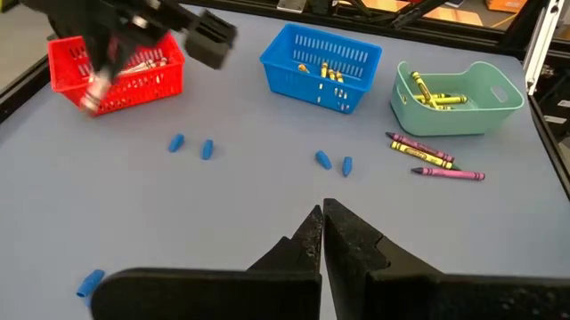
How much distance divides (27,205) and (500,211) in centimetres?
52.7

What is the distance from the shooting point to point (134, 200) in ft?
1.026

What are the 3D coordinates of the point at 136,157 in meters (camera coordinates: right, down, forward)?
(-0.182, -0.006, 0.347)

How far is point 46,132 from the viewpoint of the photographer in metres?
0.359

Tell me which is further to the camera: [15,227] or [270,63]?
[270,63]

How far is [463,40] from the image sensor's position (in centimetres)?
54.0

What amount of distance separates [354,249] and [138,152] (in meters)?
0.348

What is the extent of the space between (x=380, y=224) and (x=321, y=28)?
410 millimetres

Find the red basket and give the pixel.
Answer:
(120,68)

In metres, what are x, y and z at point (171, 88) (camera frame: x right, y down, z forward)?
(-0.162, -0.104, 0.400)

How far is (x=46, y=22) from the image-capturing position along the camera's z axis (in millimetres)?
1948

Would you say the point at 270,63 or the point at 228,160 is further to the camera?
the point at 270,63

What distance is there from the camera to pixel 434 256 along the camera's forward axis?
0.298 m

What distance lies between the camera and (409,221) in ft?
1.049

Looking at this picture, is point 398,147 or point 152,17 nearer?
point 152,17

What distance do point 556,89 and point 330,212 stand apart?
2.386 feet

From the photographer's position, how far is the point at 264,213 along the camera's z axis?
315mm

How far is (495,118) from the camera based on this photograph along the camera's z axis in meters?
0.372
